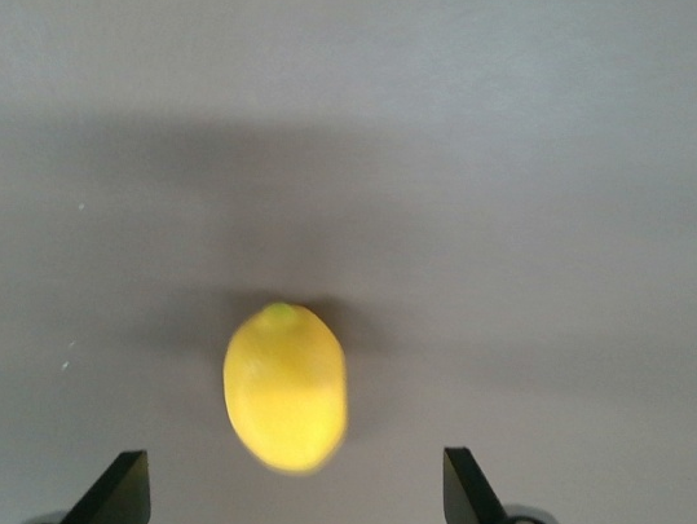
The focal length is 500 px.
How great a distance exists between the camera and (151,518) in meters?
0.32

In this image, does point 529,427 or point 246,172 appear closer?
point 246,172

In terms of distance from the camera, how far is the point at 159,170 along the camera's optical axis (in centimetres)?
25.2

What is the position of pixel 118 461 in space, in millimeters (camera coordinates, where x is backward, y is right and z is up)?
(-135, -64, -56)

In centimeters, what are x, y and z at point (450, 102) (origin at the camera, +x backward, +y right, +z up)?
(-24.0, 4.8, 7.5)

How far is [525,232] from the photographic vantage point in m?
0.26

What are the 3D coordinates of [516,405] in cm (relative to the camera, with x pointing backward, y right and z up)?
(-28.6, 9.6, -8.2)

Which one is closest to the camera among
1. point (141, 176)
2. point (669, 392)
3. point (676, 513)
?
point (141, 176)

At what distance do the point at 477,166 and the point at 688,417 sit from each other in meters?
0.19

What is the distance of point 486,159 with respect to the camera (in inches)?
9.75

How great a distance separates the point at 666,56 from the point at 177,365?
11.47 inches

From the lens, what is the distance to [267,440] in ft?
0.77

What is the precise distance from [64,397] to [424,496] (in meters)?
0.23

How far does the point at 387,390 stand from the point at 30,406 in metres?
0.22

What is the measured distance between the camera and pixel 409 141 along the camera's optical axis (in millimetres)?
246

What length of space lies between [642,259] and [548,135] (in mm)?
82

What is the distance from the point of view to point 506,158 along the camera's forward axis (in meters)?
0.25

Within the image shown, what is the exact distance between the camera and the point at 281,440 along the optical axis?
0.772 ft

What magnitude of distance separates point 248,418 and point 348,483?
0.346 feet

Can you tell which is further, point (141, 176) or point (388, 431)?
point (388, 431)

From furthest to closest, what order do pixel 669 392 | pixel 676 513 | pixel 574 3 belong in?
pixel 676 513, pixel 669 392, pixel 574 3

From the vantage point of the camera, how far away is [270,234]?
0.855 feet
